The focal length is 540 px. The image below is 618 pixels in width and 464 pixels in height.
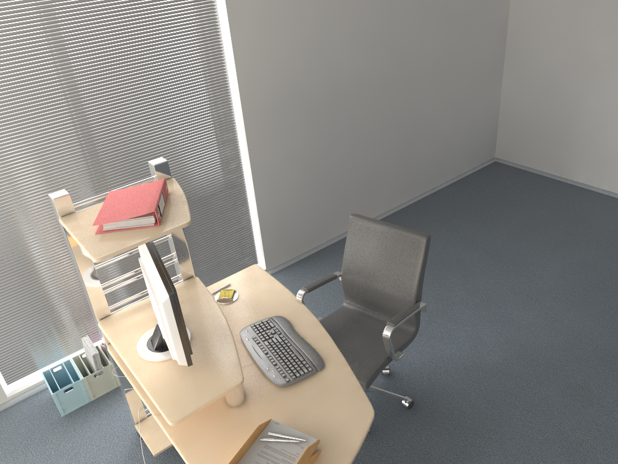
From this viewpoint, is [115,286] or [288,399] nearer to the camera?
[288,399]

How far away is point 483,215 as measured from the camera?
4.94m

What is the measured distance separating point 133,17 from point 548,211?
3830 mm

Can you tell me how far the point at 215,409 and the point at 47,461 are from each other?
4.58ft

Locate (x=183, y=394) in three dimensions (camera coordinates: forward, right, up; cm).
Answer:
(217, -51, -66)

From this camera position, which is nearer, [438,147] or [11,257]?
[11,257]

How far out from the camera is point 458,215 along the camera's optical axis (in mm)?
4980

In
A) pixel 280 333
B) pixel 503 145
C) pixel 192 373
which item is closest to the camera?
pixel 192 373

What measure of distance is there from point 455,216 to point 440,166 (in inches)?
26.4

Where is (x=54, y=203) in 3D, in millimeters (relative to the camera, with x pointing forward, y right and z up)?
(2310, -1101, 121)

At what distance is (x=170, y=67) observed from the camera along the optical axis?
337cm

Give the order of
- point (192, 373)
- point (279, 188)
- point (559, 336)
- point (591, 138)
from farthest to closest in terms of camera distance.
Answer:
point (591, 138) → point (279, 188) → point (559, 336) → point (192, 373)

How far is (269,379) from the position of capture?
7.87ft

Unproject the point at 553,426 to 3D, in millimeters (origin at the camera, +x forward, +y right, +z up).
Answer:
(2933, 1338, -1063)

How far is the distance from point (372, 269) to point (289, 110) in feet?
5.18

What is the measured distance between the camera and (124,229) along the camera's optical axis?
7.16ft

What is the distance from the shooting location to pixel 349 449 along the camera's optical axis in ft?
6.78

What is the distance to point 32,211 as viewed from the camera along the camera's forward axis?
316 centimetres

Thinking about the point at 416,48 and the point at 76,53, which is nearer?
the point at 76,53

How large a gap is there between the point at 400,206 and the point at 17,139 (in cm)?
335

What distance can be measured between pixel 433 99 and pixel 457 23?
2.24 ft

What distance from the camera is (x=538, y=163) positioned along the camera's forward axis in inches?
219

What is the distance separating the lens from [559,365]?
10.8ft
